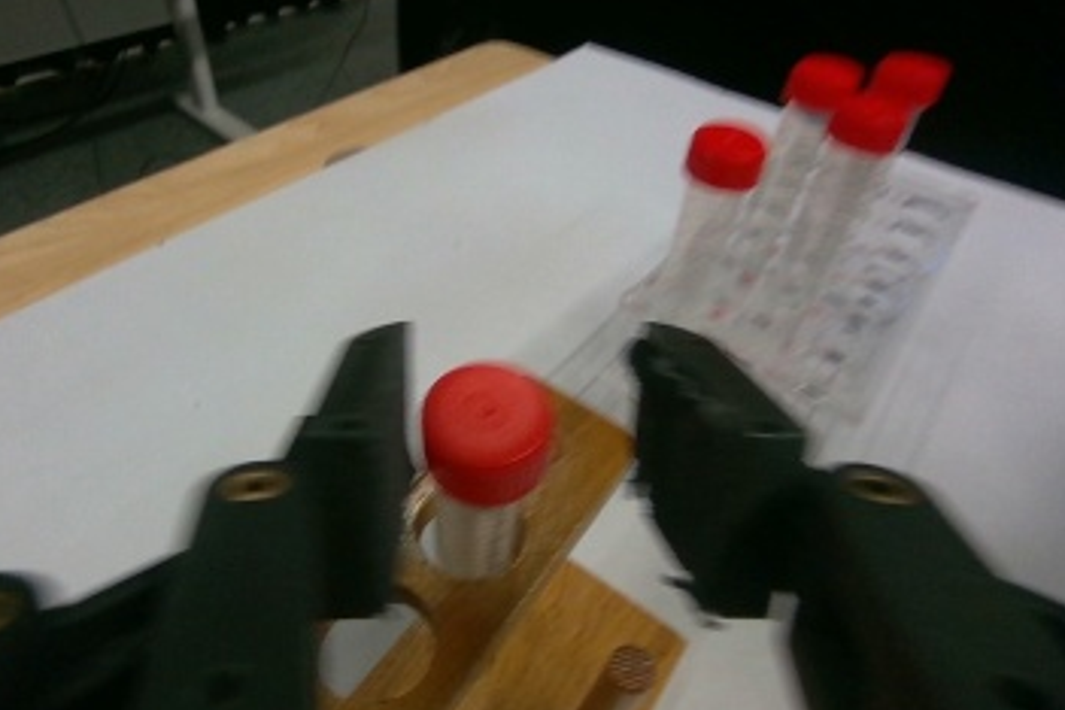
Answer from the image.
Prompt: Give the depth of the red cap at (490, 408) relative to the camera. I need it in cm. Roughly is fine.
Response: 8 centimeters

